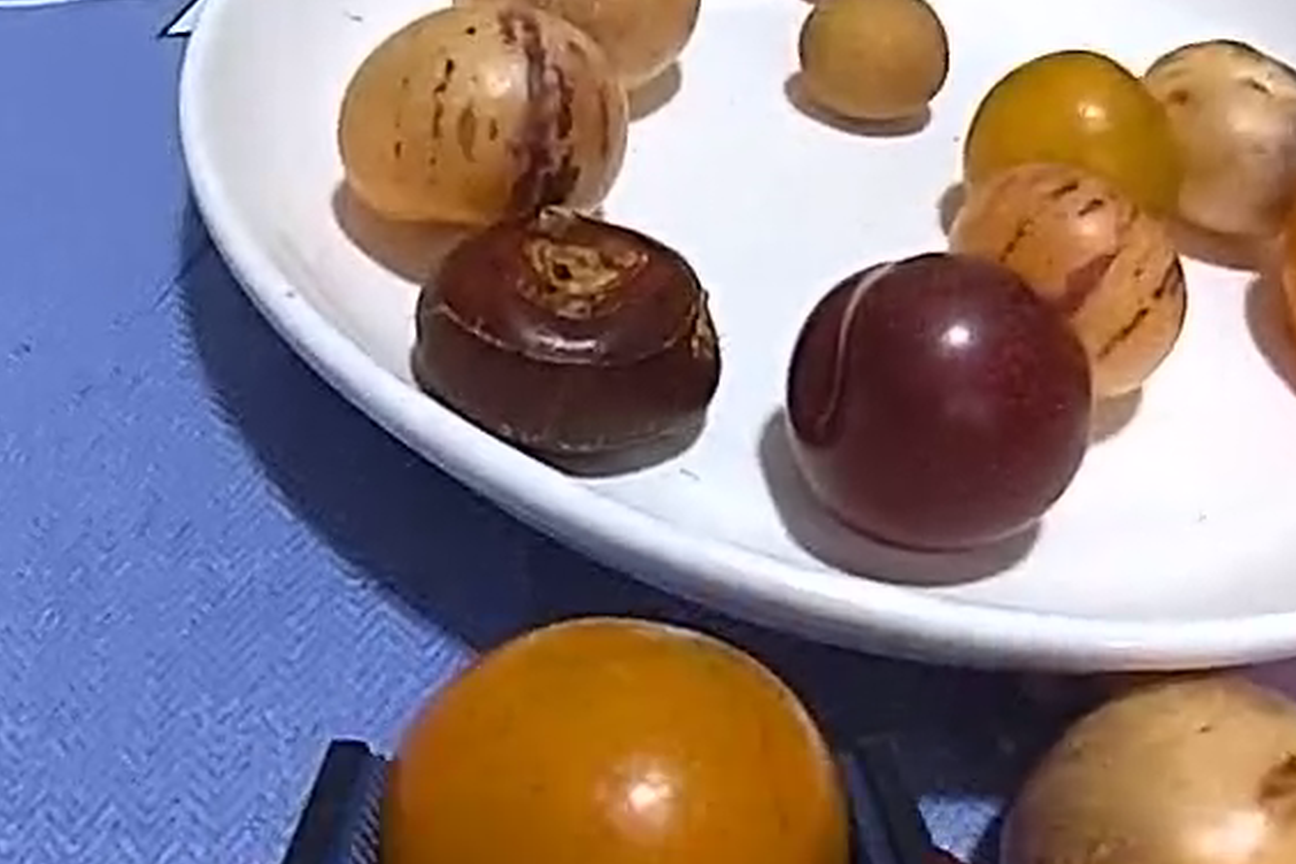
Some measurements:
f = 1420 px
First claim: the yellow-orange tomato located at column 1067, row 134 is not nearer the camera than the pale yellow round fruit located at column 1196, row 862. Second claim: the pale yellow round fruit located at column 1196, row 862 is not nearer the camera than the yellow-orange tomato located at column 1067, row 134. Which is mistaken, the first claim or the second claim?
the second claim
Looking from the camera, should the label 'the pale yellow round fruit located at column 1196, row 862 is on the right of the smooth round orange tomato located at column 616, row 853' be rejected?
no
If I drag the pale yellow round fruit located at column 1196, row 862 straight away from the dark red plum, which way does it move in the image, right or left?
right
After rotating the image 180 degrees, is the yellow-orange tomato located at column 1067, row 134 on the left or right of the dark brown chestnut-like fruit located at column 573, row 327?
left
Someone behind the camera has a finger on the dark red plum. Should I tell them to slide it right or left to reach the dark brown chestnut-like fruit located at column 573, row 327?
left
